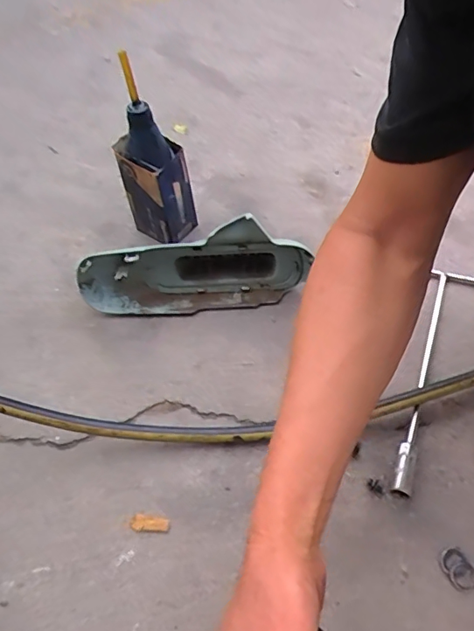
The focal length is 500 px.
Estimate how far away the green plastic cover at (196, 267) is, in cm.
61.9
